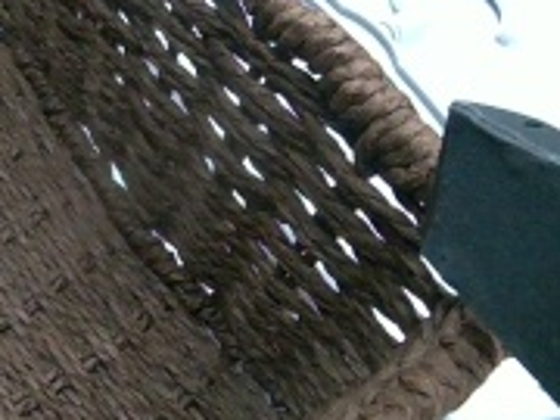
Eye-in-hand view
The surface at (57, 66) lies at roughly 22 cm from the camera.
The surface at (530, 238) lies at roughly 9 cm from the camera.
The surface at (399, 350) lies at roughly 14 cm from the camera.
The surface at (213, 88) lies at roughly 16 cm from the camera.
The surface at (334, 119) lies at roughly 13 cm from the camera.
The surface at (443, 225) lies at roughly 10 cm from the camera.
